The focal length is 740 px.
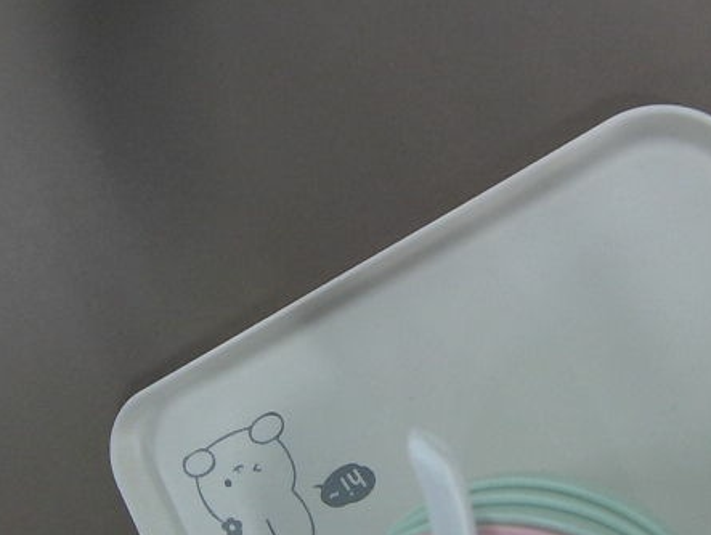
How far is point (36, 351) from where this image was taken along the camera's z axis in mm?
393

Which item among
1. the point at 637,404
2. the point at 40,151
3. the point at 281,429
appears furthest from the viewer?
the point at 40,151

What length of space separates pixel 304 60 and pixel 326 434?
0.536ft

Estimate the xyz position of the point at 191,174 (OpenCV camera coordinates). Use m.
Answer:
(-0.076, -0.043, 0.348)

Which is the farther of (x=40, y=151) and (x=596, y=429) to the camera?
(x=40, y=151)

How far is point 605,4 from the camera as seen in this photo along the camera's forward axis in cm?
27.0

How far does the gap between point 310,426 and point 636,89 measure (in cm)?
19.5

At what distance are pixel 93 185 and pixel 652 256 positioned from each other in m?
0.26

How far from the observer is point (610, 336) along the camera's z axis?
0.908 feet

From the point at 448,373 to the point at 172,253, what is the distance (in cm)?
14.4

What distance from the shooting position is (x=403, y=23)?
0.30 meters

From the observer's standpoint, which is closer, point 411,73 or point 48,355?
point 411,73

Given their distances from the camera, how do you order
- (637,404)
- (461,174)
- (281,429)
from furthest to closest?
(281,429)
(461,174)
(637,404)

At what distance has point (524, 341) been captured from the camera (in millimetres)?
290

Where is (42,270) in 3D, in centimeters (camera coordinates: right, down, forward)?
(-15.9, 0.2, 38.8)

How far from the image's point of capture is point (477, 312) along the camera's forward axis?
297mm

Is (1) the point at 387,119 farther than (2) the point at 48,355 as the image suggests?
No

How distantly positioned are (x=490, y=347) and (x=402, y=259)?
0.05 meters

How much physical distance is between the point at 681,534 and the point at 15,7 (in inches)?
15.35

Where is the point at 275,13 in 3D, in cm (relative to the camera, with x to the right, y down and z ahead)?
(-3.5, -11.1, 32.5)

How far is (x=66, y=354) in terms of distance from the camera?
0.39m

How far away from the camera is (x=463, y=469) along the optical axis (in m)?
0.30

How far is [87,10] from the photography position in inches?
14.40
